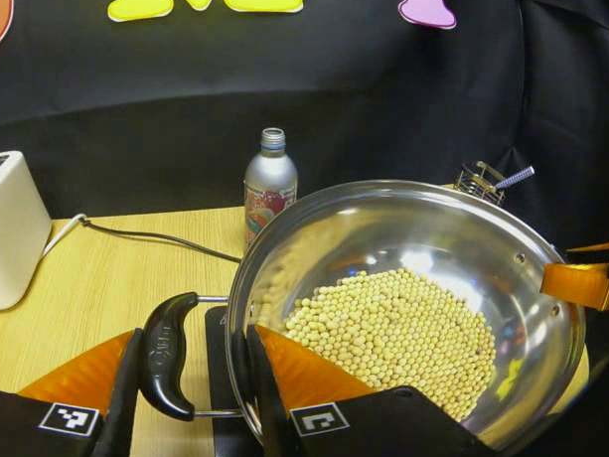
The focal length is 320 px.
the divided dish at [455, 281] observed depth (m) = no divided dish in view
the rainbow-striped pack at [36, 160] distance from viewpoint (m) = not in frame
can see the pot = true
